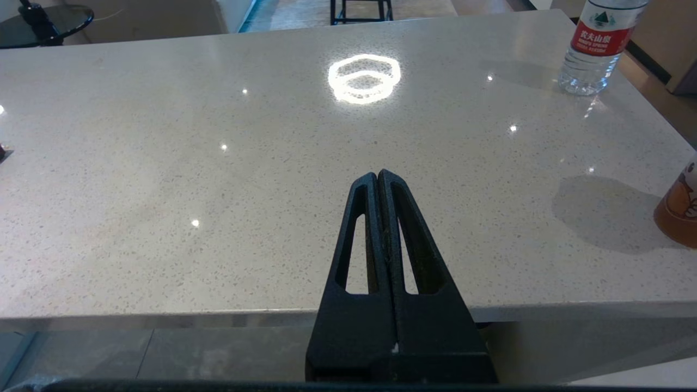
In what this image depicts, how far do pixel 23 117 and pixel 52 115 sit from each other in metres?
0.048

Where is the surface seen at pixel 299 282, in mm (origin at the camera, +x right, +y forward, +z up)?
(-48, 327, -79)

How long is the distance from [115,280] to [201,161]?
173mm

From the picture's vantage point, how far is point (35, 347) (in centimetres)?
113.6

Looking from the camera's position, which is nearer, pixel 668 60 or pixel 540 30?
pixel 540 30

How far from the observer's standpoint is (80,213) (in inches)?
15.96

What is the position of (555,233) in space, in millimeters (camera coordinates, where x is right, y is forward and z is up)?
(204, 340, -35)

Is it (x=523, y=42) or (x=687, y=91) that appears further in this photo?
(x=687, y=91)

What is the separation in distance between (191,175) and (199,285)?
16.0 cm

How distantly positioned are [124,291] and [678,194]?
1.743 ft

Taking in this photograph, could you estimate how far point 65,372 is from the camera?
1080 millimetres

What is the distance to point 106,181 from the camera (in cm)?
43.8

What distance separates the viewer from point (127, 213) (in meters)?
0.400

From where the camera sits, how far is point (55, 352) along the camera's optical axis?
3.675 feet

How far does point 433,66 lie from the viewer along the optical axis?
21.93 inches

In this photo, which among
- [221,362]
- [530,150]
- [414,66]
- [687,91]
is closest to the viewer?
[530,150]

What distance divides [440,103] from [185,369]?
1.084 metres

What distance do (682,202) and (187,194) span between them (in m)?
0.508

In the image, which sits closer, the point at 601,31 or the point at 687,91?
the point at 601,31

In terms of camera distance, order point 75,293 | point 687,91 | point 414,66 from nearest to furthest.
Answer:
point 75,293
point 414,66
point 687,91

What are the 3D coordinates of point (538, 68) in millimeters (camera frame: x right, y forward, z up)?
(294, 532, 203)

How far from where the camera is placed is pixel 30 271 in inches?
14.02

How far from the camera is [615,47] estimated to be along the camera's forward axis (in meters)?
0.427
